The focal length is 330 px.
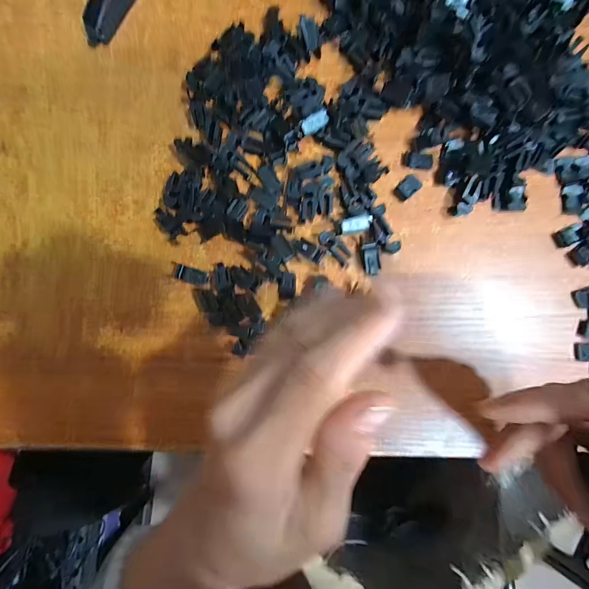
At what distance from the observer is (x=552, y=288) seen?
23.1 cm

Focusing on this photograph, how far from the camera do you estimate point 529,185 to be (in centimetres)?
23.1

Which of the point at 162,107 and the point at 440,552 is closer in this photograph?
the point at 162,107

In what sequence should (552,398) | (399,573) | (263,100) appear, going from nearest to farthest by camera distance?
(552,398), (263,100), (399,573)

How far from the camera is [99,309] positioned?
23.4 cm

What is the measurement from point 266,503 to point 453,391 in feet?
0.547

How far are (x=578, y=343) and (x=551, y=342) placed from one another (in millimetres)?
16

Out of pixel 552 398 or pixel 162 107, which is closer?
pixel 552 398

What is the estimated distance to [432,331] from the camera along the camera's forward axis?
9.16 inches

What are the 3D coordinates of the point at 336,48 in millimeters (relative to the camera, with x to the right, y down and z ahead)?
(31, -186, 238)

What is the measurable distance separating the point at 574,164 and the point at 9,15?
0.449 meters

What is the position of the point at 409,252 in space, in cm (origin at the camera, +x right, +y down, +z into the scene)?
(8.1, -3.0, 23.5)

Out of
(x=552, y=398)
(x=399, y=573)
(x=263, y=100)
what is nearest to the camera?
(x=552, y=398)

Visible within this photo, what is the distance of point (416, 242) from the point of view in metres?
0.234

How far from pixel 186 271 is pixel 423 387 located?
18.2cm

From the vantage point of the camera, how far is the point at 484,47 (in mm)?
215

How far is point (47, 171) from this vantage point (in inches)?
9.39

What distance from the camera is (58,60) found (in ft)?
0.798

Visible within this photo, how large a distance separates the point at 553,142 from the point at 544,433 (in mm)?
199

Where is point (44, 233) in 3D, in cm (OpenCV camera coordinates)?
(-18.8, -4.7, 23.8)

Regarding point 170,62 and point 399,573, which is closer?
point 170,62

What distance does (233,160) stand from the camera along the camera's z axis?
0.230 meters

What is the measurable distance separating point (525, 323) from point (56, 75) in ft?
1.300
